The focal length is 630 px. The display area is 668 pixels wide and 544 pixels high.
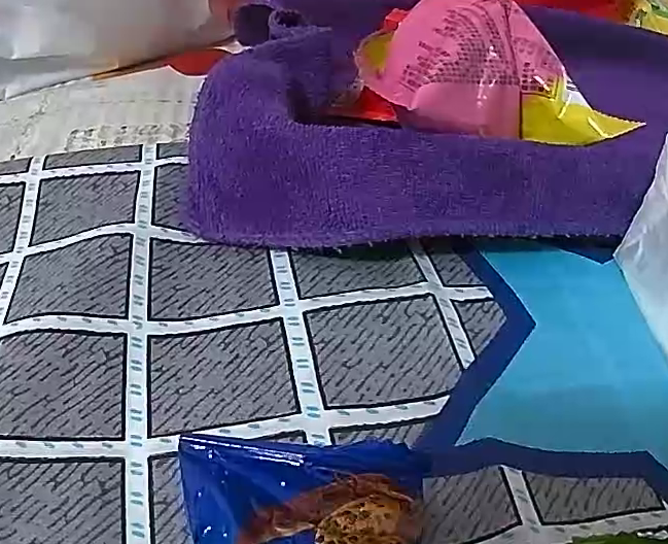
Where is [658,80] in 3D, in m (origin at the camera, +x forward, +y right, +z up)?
(0.349, 0.200, 0.129)

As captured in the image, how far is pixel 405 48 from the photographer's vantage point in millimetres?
193

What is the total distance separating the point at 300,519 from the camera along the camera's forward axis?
101 mm

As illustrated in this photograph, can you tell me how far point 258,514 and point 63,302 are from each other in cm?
9.8

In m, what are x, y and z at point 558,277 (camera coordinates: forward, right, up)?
(0.192, 0.070, 0.000)

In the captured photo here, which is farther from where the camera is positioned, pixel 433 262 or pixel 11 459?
pixel 433 262

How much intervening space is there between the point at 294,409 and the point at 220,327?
1.38 inches

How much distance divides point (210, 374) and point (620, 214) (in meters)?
0.137

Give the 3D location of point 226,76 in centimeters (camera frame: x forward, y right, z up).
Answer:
(20.5, -3.5, 6.7)

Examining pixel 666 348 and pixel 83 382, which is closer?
pixel 83 382

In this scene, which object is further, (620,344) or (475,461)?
(620,344)

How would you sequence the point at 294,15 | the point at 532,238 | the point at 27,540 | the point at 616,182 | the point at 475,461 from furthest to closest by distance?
the point at 294,15 → the point at 532,238 → the point at 616,182 → the point at 475,461 → the point at 27,540

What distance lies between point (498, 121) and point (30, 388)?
0.154 metres

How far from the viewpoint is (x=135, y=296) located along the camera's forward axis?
0.173 m

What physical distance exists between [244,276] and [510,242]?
0.086 metres

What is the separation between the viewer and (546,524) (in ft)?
0.404

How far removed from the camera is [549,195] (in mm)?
185

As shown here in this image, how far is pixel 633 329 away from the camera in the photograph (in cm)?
17.7

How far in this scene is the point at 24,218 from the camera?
0.200 metres

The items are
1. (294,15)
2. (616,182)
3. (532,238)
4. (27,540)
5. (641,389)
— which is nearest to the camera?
(27,540)

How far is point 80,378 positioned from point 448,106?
12.5cm

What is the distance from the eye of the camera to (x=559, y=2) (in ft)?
1.148

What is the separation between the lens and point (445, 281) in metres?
0.184
